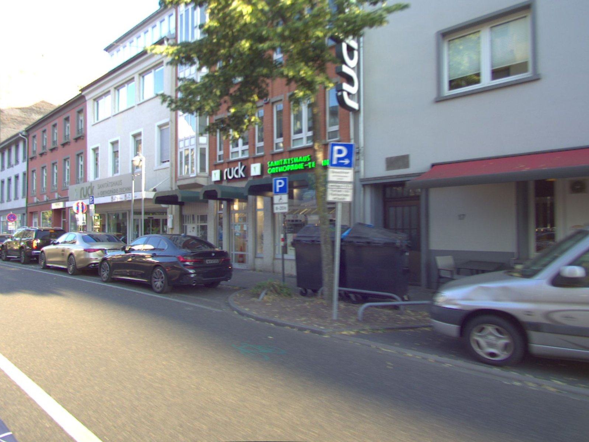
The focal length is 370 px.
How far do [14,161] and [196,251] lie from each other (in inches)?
1313

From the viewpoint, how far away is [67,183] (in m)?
24.3

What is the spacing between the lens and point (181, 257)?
8345mm

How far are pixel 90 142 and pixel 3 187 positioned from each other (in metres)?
20.8

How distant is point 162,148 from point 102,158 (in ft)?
19.7

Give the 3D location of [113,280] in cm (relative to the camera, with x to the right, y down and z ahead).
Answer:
(-527, 168, 1035)

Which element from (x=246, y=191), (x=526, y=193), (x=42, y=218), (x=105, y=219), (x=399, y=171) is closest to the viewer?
(x=526, y=193)

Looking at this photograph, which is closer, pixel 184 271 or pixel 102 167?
pixel 184 271

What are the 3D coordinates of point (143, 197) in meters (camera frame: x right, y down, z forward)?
(-6.13, -0.91, 14.48)

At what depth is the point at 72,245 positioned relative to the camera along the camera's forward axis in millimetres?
12113

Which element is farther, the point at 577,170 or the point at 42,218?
the point at 42,218

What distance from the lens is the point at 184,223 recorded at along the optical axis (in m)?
15.8

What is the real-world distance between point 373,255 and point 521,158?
3.52 m

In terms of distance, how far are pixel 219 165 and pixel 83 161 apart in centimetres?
1323

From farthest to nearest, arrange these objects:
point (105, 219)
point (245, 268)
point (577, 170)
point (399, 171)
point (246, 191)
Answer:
point (105, 219), point (245, 268), point (246, 191), point (399, 171), point (577, 170)

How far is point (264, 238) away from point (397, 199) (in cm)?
494

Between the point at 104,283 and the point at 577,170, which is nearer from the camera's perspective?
the point at 577,170

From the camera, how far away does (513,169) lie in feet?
21.8

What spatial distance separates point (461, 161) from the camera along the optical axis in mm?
8809

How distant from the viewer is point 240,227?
13645mm

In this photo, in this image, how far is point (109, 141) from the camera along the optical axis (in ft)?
65.6

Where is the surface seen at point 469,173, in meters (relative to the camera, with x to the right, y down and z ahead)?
(3.23, -0.86, 7.07)

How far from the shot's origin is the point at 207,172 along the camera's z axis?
47.5 ft
